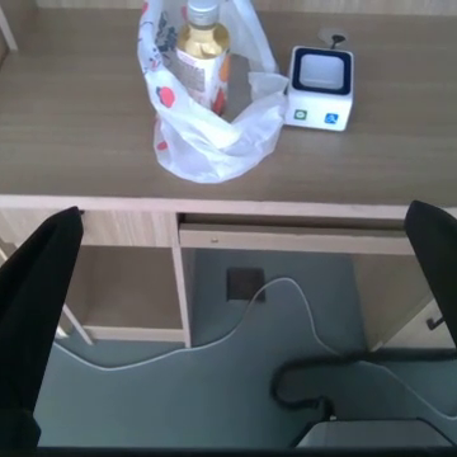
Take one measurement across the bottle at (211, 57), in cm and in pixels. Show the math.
Actual span ≈ 6.6 cm
Opposite edges: (178, 57), (229, 57)
Span in pixels = 229 − 178 = 51 px
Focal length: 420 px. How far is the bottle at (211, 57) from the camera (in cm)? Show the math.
Distance = focal length × actual span ÷ span in pixels = 420 × 6.6 ÷ 51 = 54.4 cm
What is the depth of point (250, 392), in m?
1.094
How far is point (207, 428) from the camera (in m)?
1.047
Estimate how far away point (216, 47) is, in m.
0.522
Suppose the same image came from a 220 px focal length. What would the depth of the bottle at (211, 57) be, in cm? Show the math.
Distance = focal length × actual span ÷ span in pixels = 220 × 6.6 ÷ 51 = 28.5 cm
